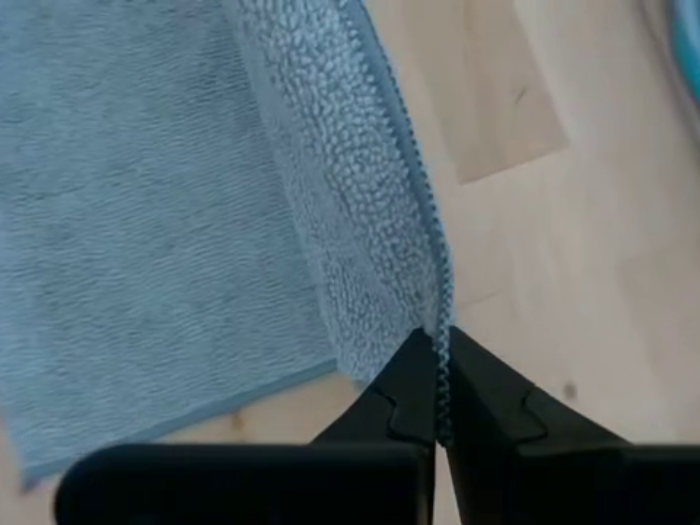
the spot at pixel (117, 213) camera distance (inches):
8
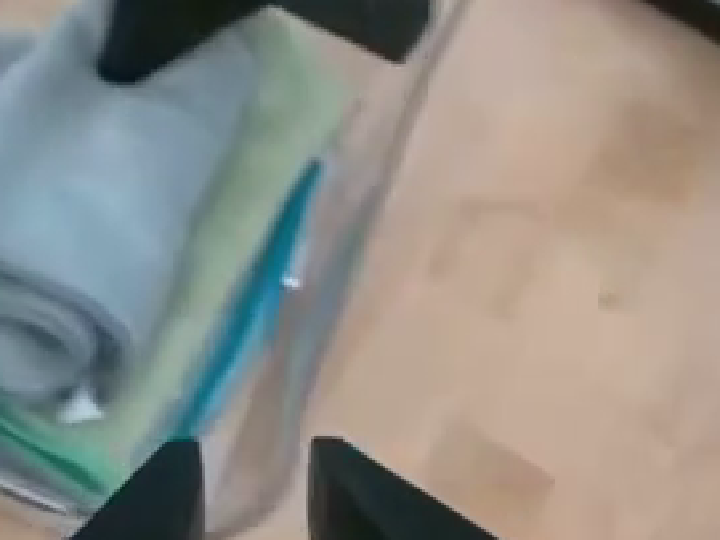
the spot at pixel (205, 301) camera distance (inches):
12
